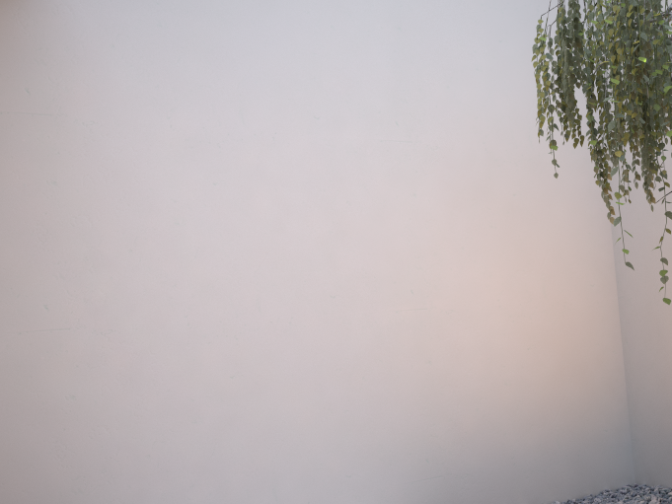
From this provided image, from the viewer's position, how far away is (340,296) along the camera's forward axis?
4303 mm

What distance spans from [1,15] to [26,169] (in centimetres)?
62

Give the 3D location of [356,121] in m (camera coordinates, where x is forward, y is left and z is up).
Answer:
(4.49, -0.10, 0.65)

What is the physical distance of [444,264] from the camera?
4506 mm

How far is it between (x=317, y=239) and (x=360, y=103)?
29.3 inches

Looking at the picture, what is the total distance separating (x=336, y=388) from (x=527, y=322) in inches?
44.5

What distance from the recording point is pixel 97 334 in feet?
13.0

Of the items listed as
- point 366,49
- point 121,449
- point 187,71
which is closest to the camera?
point 121,449

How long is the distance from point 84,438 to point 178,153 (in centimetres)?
128

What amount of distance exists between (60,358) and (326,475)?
1.20m

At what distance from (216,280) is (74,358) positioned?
63 cm

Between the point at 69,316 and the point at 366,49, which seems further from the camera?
the point at 366,49

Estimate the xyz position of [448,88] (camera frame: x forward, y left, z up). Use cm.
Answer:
(469, -58, 89)

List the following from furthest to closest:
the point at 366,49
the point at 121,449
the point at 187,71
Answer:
the point at 366,49
the point at 187,71
the point at 121,449

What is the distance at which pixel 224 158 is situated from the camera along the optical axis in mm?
4250

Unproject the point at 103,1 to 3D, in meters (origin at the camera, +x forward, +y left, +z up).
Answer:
(4.21, 0.93, 1.04)

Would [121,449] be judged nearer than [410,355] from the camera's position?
Yes

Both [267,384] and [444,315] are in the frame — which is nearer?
[267,384]

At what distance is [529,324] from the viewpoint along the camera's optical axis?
4.61 m

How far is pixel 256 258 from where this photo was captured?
13.8ft

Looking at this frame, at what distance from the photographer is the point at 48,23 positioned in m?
4.13

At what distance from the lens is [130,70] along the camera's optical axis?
165 inches

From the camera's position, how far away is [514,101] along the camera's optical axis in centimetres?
482
